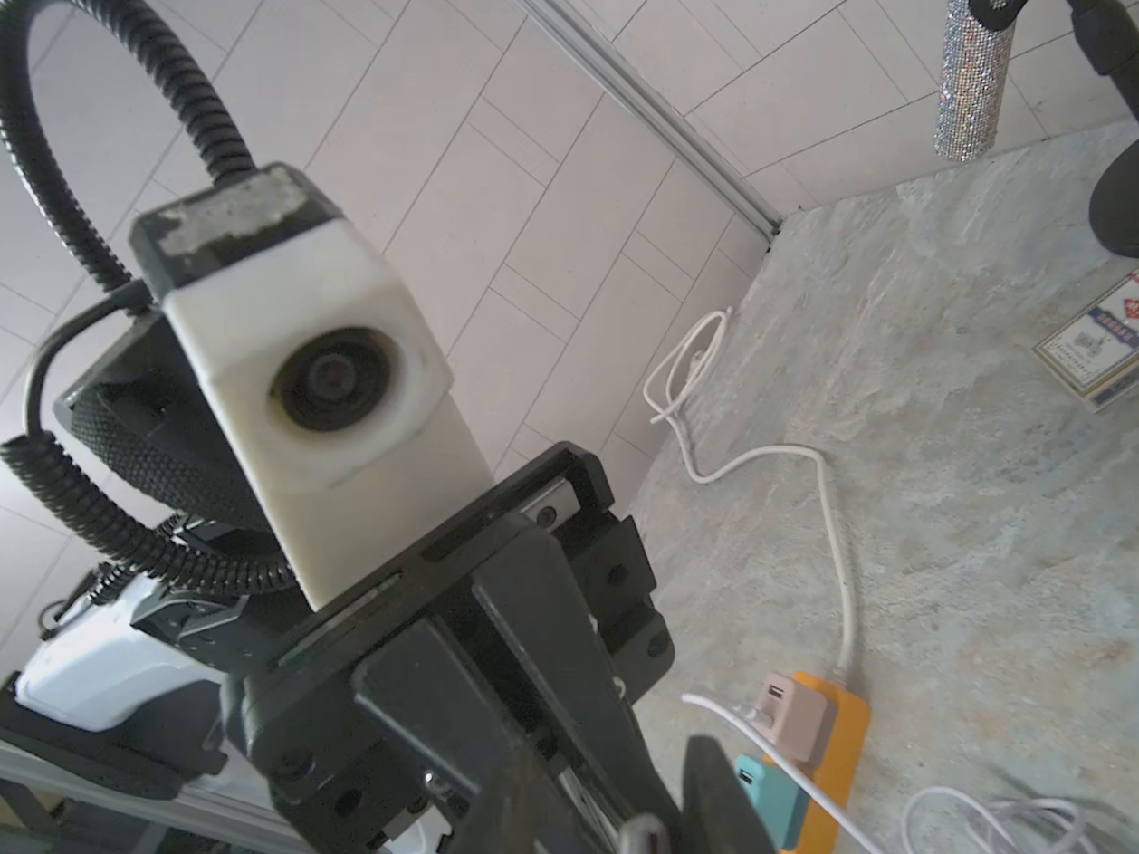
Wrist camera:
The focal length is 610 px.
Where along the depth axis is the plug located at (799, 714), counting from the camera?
38.9 cm.
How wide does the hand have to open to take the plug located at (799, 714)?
5.1 cm.
